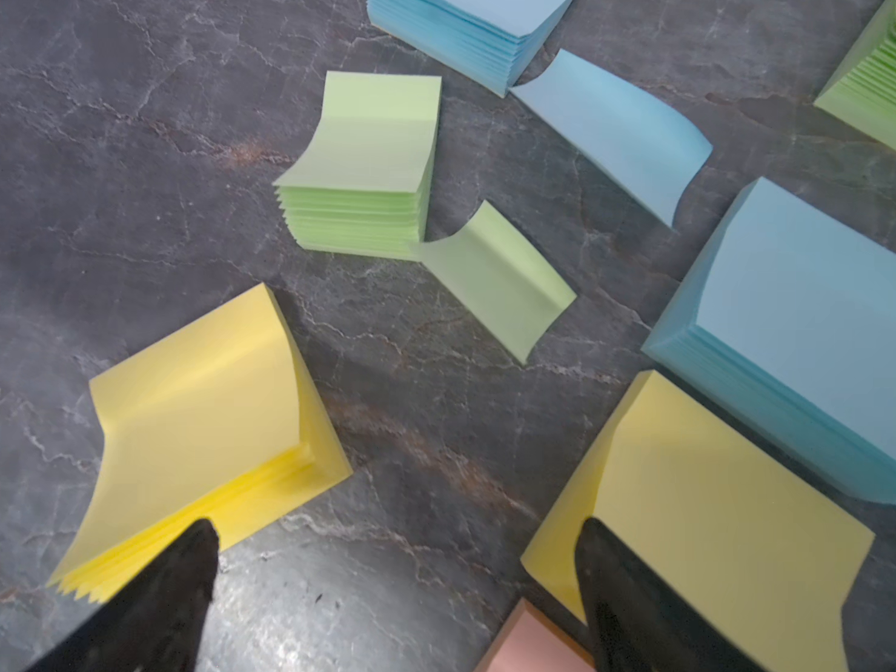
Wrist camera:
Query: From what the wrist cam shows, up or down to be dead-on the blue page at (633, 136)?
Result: up
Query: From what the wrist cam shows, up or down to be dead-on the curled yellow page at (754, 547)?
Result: down
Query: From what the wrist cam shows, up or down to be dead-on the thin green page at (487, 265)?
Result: up
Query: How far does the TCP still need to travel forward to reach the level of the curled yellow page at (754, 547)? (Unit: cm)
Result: 2.0 cm
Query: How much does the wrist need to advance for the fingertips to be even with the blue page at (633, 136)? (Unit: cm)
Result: 11.7 cm
